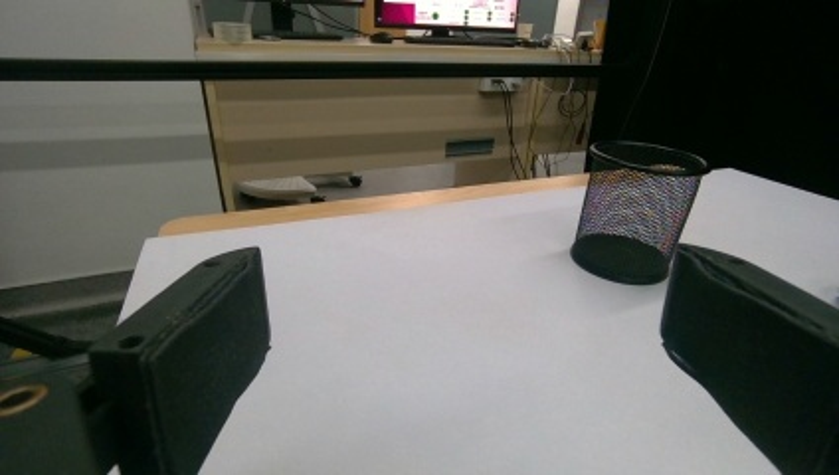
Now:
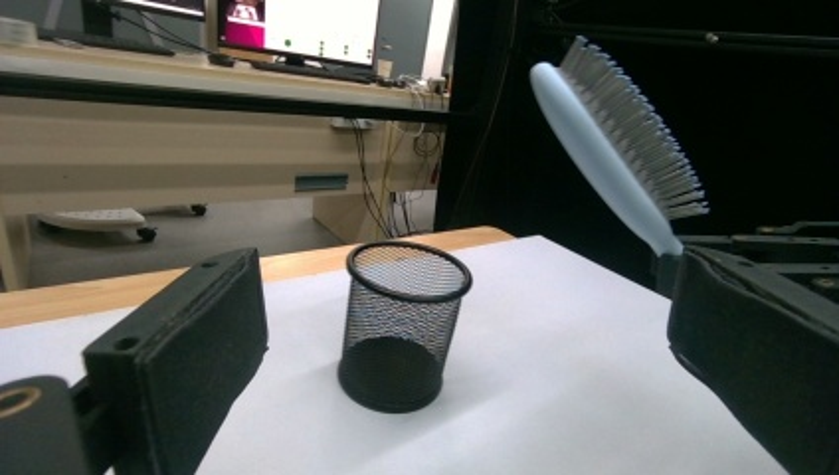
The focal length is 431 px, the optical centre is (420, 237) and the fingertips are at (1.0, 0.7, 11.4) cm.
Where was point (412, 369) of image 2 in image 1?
[639, 256]
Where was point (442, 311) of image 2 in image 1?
[686, 186]
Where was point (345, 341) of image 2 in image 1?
[579, 226]
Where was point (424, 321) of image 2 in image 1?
[667, 196]
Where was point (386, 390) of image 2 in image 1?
[622, 267]
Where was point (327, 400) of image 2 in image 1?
[568, 273]
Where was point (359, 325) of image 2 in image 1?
[596, 209]
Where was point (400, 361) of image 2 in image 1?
[626, 250]
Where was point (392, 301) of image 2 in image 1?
[638, 174]
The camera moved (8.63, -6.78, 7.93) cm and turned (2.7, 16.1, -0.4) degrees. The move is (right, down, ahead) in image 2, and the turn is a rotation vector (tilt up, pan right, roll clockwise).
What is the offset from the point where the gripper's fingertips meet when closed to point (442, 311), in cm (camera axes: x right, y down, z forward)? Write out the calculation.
In image 1: (686, 186)
Lens distortion: small
Corrected for the turn = (686, 186) rotated by (-2.7, -16.1, 0.4) degrees = (540, 213)
Shift in x = 540 - 442 = 98 px
Pixels from centre = 540 - 420 = 120 px
Depth = (focal length * move right - pixels from centre * move ahead) / shift = (431 * 8.63 - 120 * 7.93) / 98 = (3719.53 - 951.6) / 98 = 2767.93 / 98 = 28.2 cm
Right of the camera = (x - centre x) * depth / focal length = (442 - 420) * 28.2 / 431 = 1.4 cm
Down from the camera = (y - centre y) * depth / focal length = (311 - 237) * 28.2 / 431 = 4.8 cm
From the fingertips = (right, down, depth) - fingertips = (1.4, 4.8, 28.2) - (1.0, 0.7, 11.4) = (0.4, 4.1, 16.8) cm
Is that point where the fingertips would close? no
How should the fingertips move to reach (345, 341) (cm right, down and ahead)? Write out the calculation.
In image 1: (579, 226)
Lens distortion: small
Corrected for the turn = (579, 226) rotated by (-2.7, -16.1, 0.4) degrees = (451, 247)
Shift in x = 451 - 345 = 106 px
Pixels from centre = 451 - 420 = 31 px
Depth = (focal length * move right - pixels from centre * move ahead) / shift = (431 * 8.63 - 31 * 7.93) / 106 = (3719.53 - 245.83) / 106 = 3473.7 / 106 = 32.8 cm
Right of the camera = (x - centre x) * depth / focal length = (345 - 420) * 32.8 / 431 = -5.7 cm
Down from the camera = (y - centre y) * depth / focal length = (341 - 237) * 32.8 / 431 = 7.9 cm
From the fingertips = (right, down, depth) - fingertips = (-5.7, 7.9, 32.8) - (1.0, 0.7, 11.4) = (-6.7, 7.2, 21.4) cm
Is that point where the fingertips would close? no
